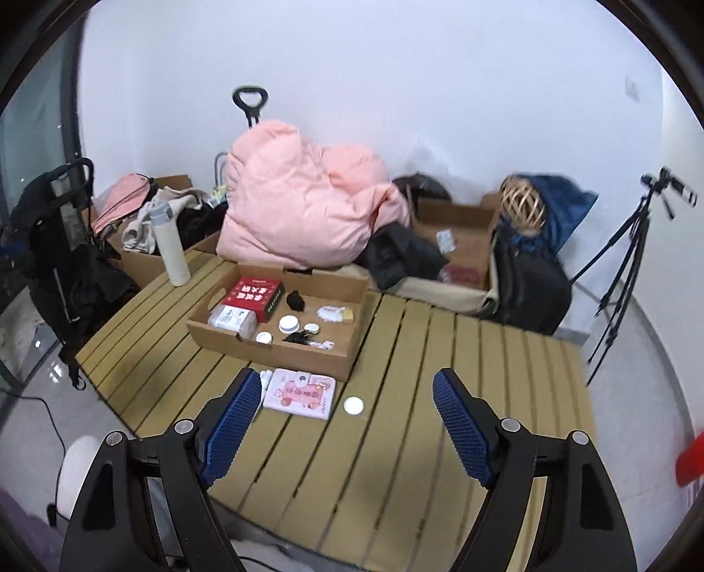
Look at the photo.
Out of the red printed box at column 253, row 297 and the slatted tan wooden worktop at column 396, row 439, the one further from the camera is the red printed box.
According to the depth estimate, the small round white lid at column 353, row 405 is 40 cm from the camera.
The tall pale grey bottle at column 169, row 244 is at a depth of 57 cm.
